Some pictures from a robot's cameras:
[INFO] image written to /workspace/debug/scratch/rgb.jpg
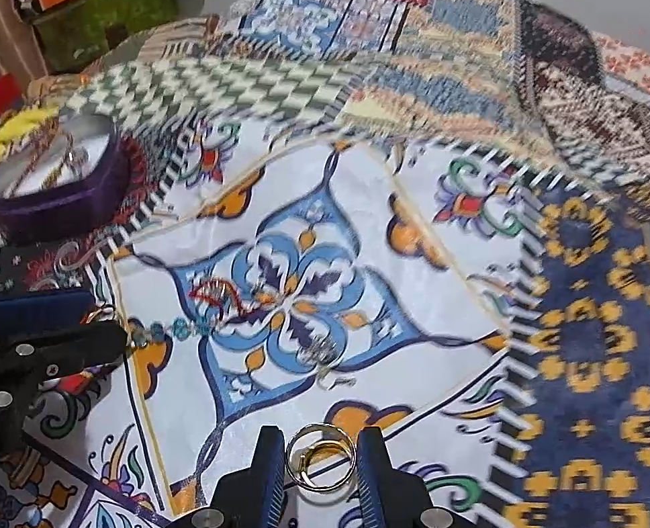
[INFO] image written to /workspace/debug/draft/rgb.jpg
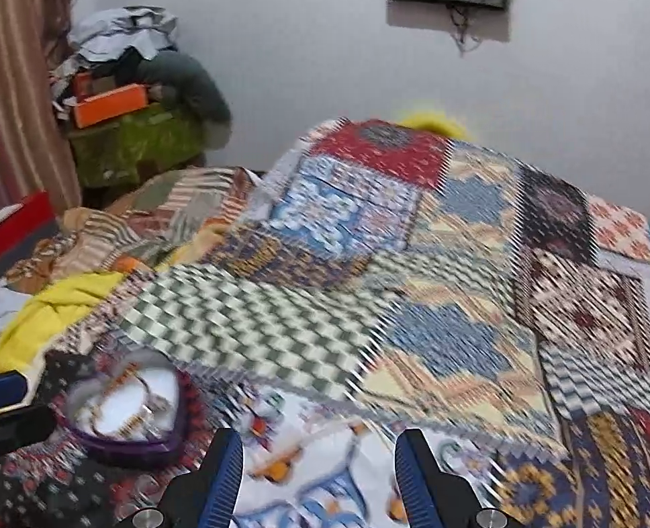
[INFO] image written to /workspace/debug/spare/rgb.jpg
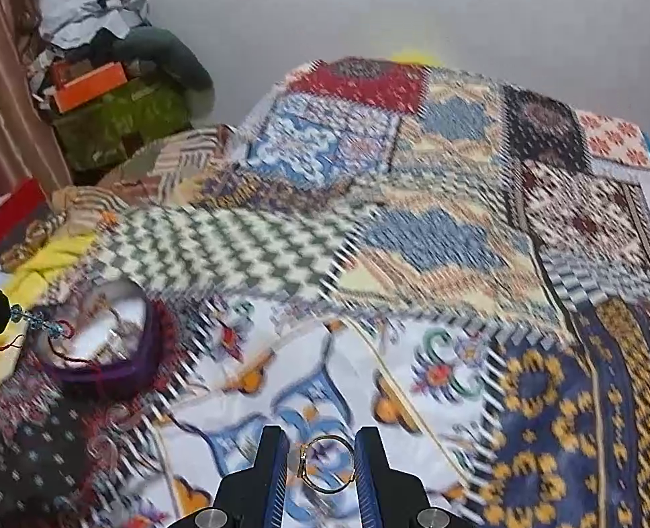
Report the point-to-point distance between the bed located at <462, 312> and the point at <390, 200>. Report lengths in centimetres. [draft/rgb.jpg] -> 30.6 centimetres
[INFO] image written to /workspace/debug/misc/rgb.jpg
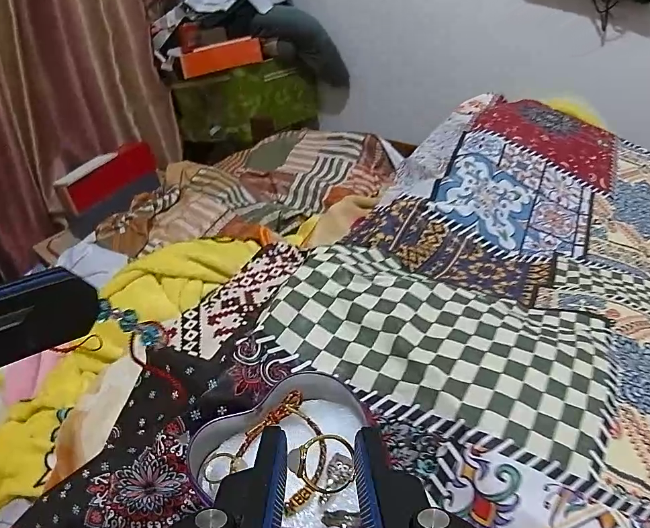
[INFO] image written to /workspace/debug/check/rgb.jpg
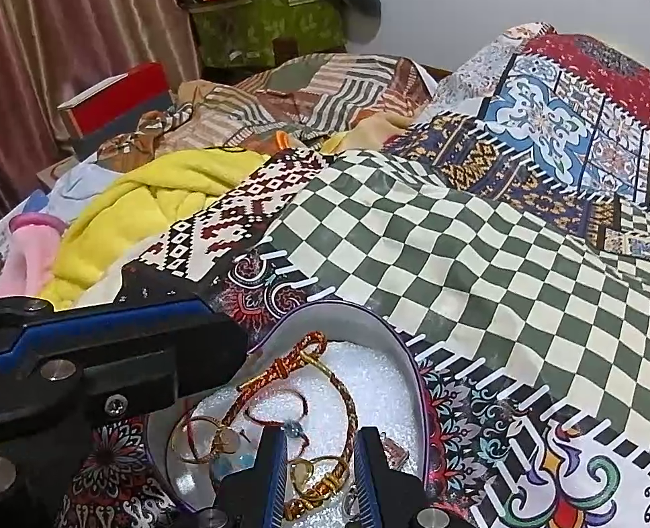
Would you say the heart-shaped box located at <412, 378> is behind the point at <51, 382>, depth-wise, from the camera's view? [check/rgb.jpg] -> yes
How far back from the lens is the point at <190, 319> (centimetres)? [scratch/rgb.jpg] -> 17.3 centimetres
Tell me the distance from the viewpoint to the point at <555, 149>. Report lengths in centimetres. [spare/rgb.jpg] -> 57.7 centimetres
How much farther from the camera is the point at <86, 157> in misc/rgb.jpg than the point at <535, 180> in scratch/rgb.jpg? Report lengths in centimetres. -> 131.5 centimetres
